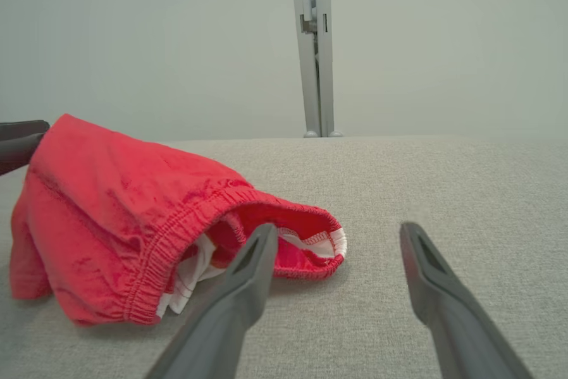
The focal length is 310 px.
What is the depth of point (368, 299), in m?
0.22
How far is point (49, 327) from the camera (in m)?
0.21
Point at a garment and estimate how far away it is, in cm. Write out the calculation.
Position in the image: (112, 202)
Opposite edges: (151, 324), (203, 156)
Size in pixels = sqrt((203 - 151)^2 + (324 - 156)^2) = 176 px
True size ≈ 11.2 cm
Distance from the camera = focal length * true size / size in pixels = 310 * 11.2 / 176 = 19.7 cm
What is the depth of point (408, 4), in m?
0.64
